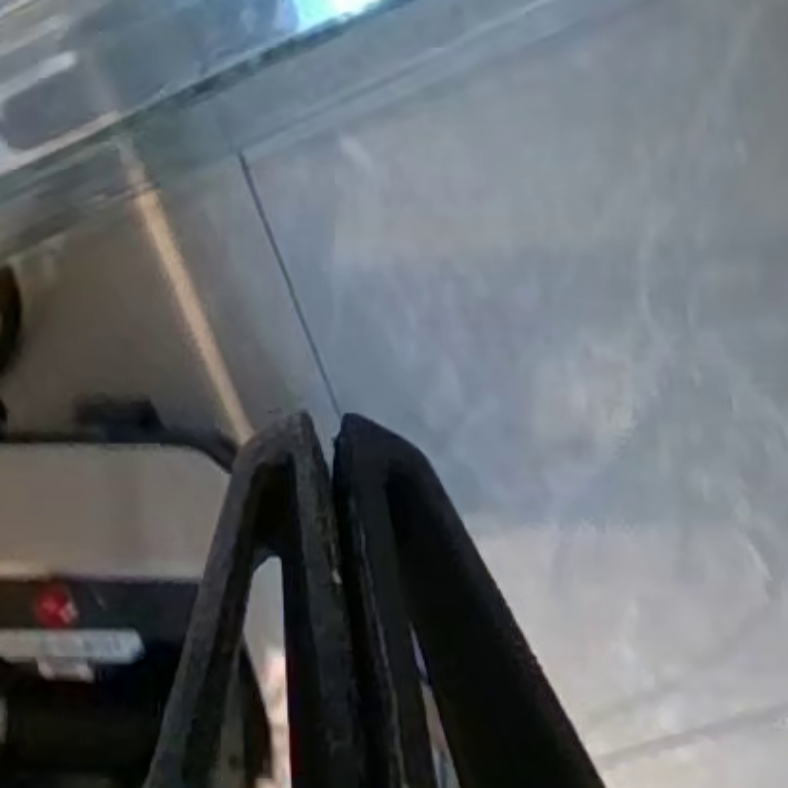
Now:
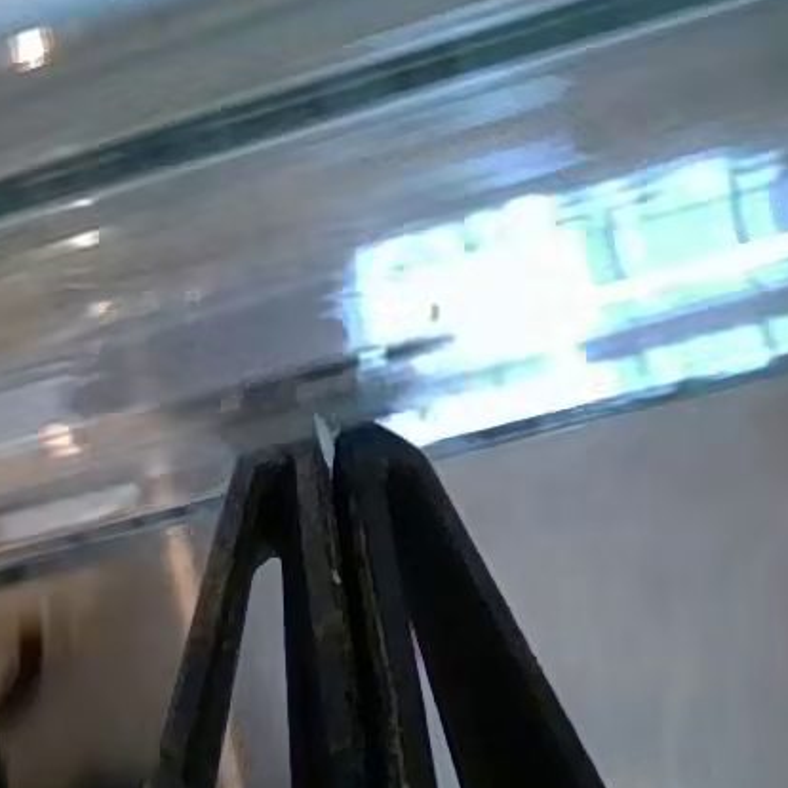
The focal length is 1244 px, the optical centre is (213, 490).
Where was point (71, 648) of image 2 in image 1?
[49, 288]
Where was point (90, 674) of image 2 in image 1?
[73, 313]
